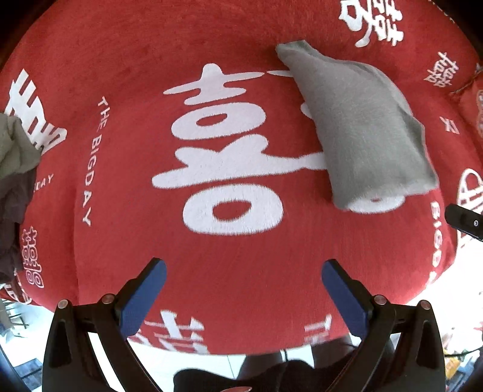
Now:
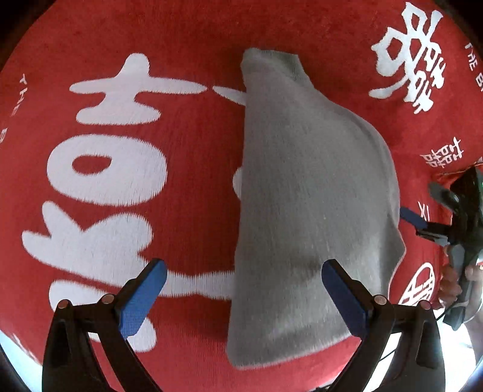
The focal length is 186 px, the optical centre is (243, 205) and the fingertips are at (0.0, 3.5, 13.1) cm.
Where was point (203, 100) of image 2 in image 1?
[265, 79]
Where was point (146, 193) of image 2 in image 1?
[256, 123]
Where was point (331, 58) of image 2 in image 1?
[324, 33]
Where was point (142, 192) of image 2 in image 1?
[254, 123]
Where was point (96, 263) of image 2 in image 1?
[231, 168]
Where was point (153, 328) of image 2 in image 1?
[279, 200]
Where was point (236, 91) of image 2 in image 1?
[282, 70]
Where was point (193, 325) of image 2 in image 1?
[305, 193]
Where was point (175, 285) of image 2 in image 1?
[288, 166]
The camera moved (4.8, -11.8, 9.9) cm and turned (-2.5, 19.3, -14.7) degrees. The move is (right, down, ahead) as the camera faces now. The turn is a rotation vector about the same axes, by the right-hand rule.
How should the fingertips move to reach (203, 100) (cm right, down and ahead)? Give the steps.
Same point in image 1: (265, 79)
Lens distortion: too large to triangulate
Estimated depth ≈ 16.7 cm
Right of the camera ≈ -4.1 cm
Down from the camera ≈ -10.8 cm
Offset = (right, down, depth) - fingertips = (-4.1, -10.8, 16.7) - (0.0, 3.5, 13.1) = (-4.1, -14.3, 3.6) cm
Would closing now pinch that exact spot? no
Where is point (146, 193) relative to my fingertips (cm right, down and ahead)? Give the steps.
Same point in image 1: (256, 123)
Lens distortion: too large to triangulate
Estimated depth ≈ 13.7 cm
Right of the camera ≈ -7.9 cm
Down from the camera ≈ -1.0 cm
Offset = (right, down, depth) - fingertips = (-7.9, -1.0, 13.7) - (0.0, 3.5, 13.1) = (-7.9, -4.5, 0.6) cm
Would closing now pinch that exact spot? no
